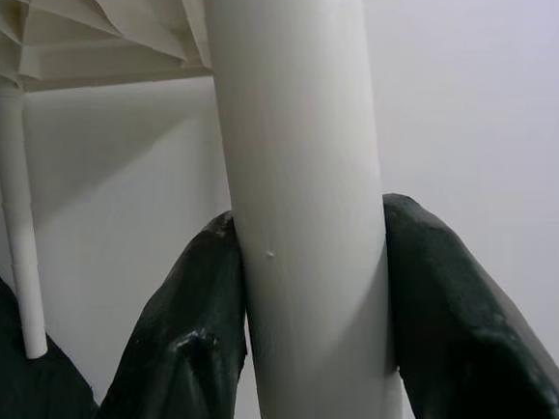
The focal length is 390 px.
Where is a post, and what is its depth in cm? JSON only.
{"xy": [286, 15], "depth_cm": 6.8}
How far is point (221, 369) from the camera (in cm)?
6.3
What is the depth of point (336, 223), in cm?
7.1
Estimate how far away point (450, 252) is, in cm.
6.7
